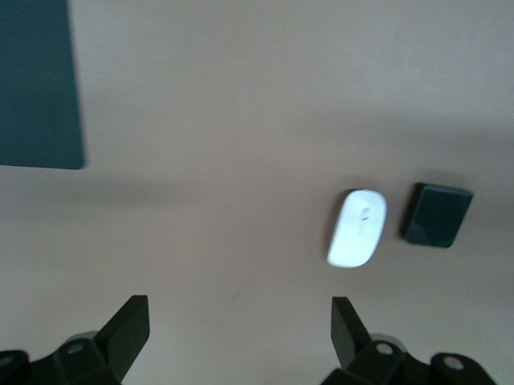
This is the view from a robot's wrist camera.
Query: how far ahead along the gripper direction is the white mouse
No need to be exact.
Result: ~23 centimetres
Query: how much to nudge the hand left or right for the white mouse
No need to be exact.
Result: right by 14 centimetres
